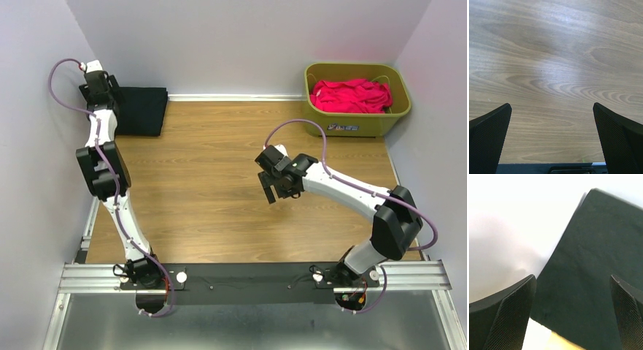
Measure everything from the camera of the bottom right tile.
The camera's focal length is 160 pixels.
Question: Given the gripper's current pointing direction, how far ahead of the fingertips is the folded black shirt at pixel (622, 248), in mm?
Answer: 96 millimeters

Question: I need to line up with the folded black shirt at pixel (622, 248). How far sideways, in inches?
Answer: right 3.1 inches

